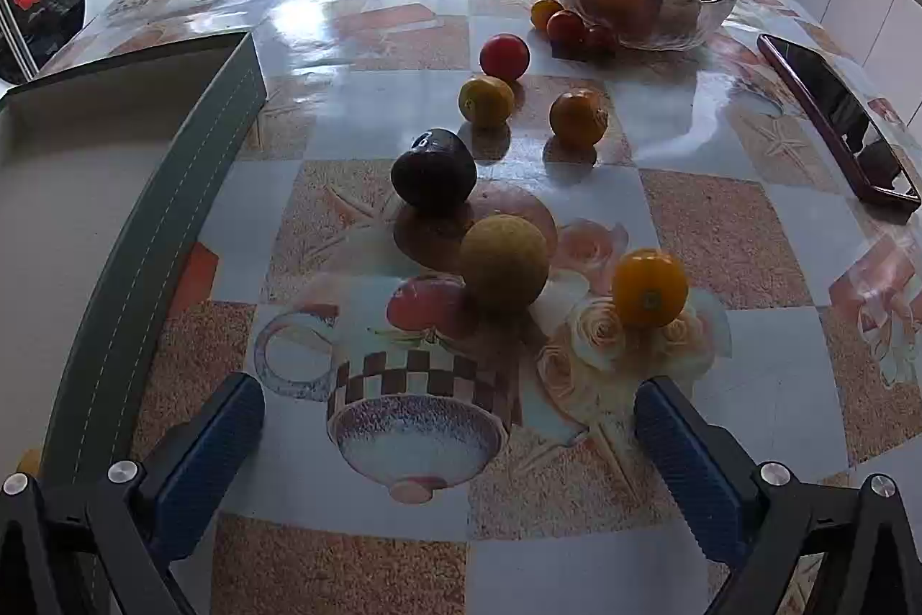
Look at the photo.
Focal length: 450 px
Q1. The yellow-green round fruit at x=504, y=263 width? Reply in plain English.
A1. The yellow-green round fruit at x=504, y=263 is roughly 2.5cm across.

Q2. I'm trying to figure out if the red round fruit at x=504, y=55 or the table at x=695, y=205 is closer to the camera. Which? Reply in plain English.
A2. Of the red round fruit at x=504, y=55 and the table at x=695, y=205, the one in front from the camera's view is the table.

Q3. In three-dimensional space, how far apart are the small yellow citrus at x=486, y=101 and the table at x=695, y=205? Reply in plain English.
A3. Straight-line distance, the small yellow citrus at x=486, y=101 to the table at x=695, y=205: 9.1cm.

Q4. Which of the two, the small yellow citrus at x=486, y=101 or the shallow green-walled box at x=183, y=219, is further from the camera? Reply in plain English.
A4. Out of the small yellow citrus at x=486, y=101 and the shallow green-walled box at x=183, y=219, the one further from the camera is the small yellow citrus.

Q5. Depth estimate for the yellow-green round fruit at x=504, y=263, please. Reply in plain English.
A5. The depth of the yellow-green round fruit at x=504, y=263 is 11.5cm.

